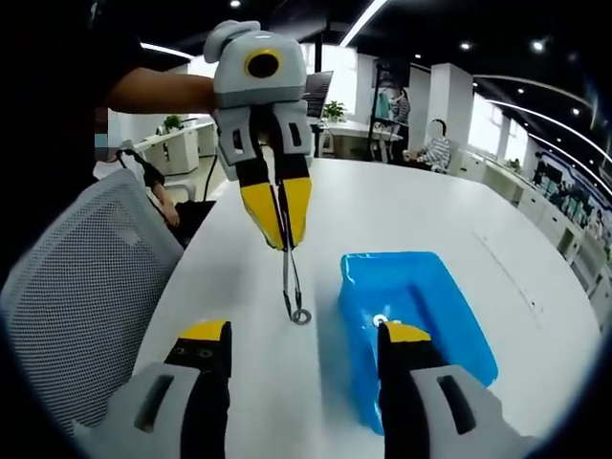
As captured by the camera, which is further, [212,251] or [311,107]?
[311,107]

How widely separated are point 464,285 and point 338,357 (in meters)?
0.220

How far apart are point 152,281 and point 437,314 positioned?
358 millimetres

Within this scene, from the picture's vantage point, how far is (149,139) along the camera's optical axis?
2237 millimetres

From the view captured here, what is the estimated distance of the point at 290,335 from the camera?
17.9 cm

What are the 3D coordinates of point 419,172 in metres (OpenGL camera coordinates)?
(0.446, 0.243, -0.691)

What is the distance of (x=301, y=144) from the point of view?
0.148 meters

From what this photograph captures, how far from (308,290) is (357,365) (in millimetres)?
108

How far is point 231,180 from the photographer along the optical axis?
0.141 m

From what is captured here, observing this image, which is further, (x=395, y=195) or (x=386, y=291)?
(x=395, y=195)

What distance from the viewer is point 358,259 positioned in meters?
0.200

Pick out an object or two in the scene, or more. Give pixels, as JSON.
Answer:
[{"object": "tweezers", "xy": [286, 259]}]

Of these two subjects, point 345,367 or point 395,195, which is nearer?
point 345,367

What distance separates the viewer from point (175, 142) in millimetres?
2493

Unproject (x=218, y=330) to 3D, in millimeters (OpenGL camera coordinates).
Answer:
(-47, -52, -91)

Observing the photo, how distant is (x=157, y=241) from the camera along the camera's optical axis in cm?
22.9

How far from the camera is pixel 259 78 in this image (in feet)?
0.394

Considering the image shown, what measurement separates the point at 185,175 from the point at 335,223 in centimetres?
322.4
